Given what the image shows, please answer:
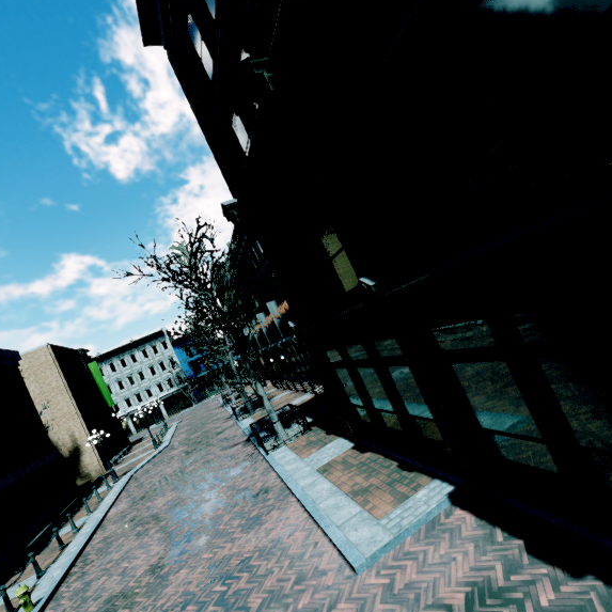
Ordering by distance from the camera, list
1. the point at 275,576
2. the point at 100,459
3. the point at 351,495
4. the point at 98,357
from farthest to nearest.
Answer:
1. the point at 98,357
2. the point at 100,459
3. the point at 351,495
4. the point at 275,576

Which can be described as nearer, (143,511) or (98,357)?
(143,511)

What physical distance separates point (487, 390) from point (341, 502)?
14.6ft

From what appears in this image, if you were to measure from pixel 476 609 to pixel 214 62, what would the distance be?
39.5 ft

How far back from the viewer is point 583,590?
12.7ft

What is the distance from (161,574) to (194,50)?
14.2m

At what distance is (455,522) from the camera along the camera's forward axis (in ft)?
18.7

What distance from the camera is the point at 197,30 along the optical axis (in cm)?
951

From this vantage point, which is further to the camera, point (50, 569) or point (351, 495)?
point (50, 569)

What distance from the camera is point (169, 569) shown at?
8236 mm

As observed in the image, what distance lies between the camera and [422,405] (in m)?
6.80

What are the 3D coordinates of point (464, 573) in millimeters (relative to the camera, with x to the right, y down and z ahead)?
(2224, 3768, 4709)

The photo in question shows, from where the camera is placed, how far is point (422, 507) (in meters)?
6.20

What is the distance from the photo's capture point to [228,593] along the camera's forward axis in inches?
253

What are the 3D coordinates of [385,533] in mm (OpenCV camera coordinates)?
(1408, 4068, 5960)

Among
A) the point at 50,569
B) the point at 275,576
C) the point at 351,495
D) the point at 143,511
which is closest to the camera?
the point at 275,576

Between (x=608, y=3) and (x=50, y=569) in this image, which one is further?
(x=50, y=569)

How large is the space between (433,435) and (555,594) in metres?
3.16

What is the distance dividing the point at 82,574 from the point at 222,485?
4803 millimetres

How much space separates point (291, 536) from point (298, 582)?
149cm

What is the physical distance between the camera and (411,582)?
16.1 feet

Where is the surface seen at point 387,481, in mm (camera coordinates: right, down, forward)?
(1839, 3989, 7632)

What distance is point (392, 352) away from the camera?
7.01m
